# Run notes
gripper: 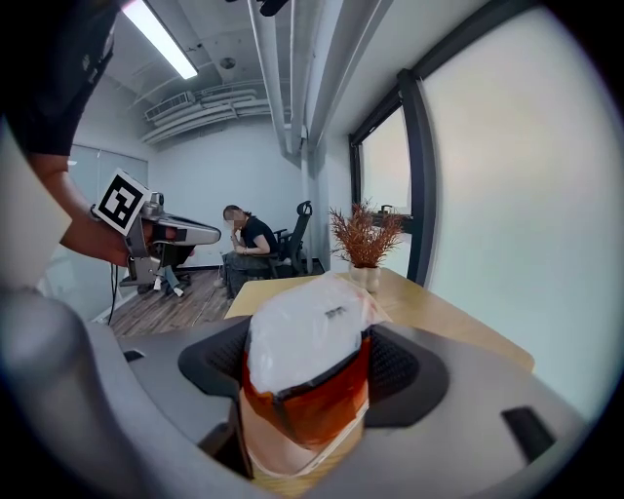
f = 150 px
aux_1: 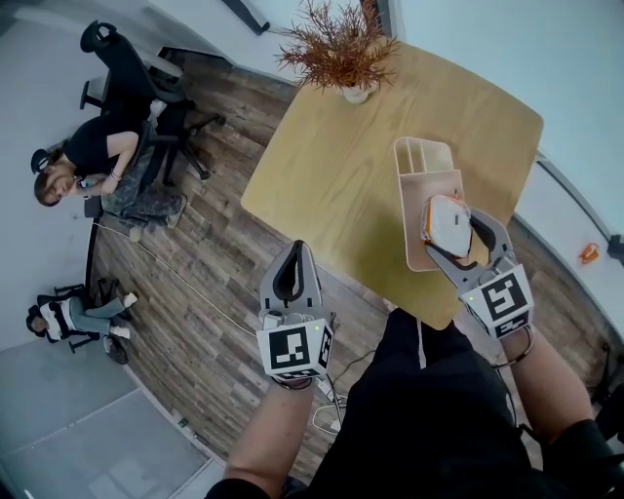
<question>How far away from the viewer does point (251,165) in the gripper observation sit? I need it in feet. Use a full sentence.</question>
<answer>From where the picture was taken, point (251,165) in the gripper observation is about 7.4 ft away.</answer>
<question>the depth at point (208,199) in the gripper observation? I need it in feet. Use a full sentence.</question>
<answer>Point (208,199) in the gripper observation sits 7.6 ft from the camera.</answer>
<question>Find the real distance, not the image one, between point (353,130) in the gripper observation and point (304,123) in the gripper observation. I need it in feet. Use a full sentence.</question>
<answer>The actual distance between point (353,130) in the gripper observation and point (304,123) in the gripper observation is close to 3.2 ft.</answer>
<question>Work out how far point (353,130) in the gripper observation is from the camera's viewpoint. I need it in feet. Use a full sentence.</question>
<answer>Point (353,130) in the gripper observation has a depth from the camera of 4.0 ft.</answer>
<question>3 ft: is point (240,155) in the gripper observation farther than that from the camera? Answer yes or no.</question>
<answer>yes</answer>
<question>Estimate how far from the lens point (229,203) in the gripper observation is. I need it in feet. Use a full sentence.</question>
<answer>The camera sees point (229,203) in the gripper observation at a depth of 7.8 ft.</answer>
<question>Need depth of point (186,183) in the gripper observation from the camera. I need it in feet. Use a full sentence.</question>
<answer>The distance from the camera to point (186,183) in the gripper observation is 7.2 ft.</answer>
